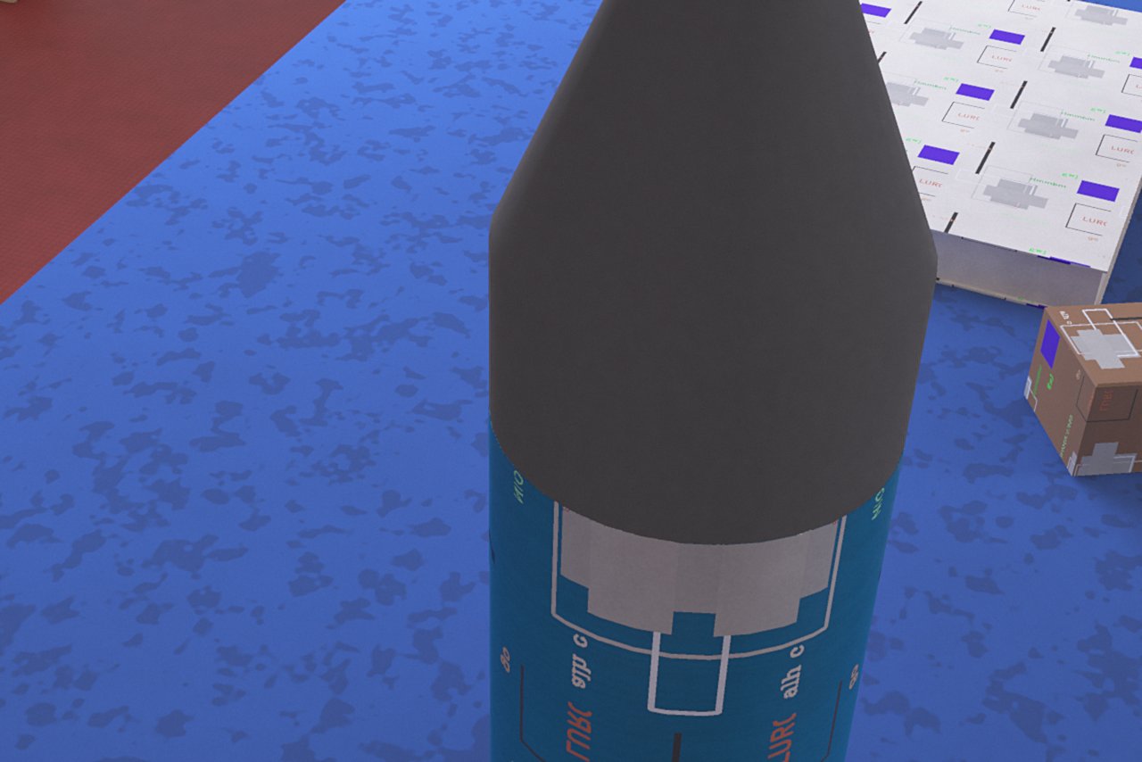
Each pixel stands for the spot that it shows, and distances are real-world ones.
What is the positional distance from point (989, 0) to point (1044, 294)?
232 mm

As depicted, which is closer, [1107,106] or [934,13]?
[1107,106]

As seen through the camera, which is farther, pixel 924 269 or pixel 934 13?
pixel 934 13

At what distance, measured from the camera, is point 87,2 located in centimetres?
235.8

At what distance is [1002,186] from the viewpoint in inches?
24.72

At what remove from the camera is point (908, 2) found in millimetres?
768

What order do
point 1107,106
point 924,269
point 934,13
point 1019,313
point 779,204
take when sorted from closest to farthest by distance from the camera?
1. point 779,204
2. point 924,269
3. point 1019,313
4. point 1107,106
5. point 934,13

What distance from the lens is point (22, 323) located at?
1.882ft

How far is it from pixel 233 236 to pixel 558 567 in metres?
0.376

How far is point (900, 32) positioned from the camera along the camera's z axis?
2.429 ft

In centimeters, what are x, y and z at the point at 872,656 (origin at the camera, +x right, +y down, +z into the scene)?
(8.4, 7.7, 45.4)

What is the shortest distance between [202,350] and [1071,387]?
29.2cm

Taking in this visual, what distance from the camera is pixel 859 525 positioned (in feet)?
0.915

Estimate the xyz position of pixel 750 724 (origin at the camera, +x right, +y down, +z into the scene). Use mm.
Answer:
(33, 62, 295)

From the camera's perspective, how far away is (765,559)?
270 mm

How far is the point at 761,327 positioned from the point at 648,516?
4.0cm

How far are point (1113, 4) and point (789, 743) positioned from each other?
0.631 metres

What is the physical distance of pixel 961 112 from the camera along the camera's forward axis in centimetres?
67.7

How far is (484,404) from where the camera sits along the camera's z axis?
0.543m

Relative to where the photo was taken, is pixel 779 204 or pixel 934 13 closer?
pixel 779 204

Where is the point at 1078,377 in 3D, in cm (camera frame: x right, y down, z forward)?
(16.0, -0.1, 51.1)

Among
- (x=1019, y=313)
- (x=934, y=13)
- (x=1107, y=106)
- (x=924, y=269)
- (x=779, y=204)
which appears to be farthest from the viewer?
(x=934, y=13)

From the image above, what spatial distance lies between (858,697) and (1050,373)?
14.9 centimetres
